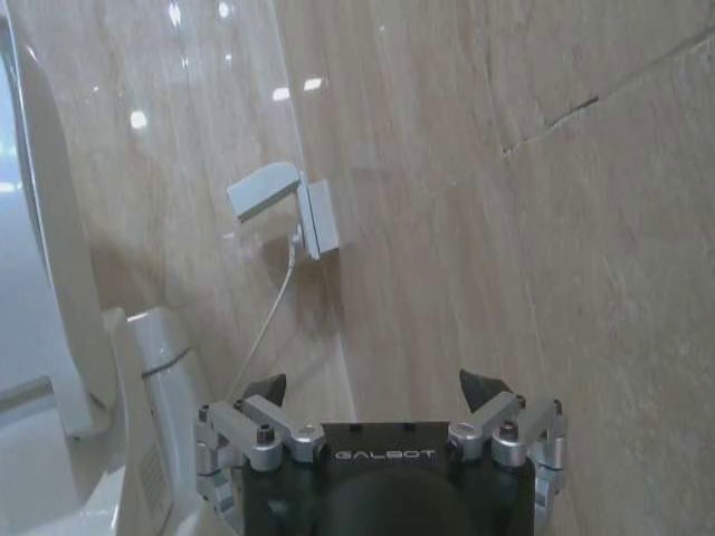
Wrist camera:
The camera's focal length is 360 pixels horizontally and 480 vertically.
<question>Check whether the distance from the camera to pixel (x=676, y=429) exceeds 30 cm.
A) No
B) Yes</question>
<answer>A</answer>
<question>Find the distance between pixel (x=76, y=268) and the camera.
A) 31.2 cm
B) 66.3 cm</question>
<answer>A</answer>
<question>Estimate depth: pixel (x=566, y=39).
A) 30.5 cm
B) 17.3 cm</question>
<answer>B</answer>
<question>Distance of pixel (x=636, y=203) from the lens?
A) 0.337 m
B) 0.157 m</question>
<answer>B</answer>
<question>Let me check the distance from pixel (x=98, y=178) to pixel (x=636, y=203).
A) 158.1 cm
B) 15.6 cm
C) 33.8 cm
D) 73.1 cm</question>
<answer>D</answer>
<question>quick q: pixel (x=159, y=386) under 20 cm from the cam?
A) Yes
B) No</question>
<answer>B</answer>
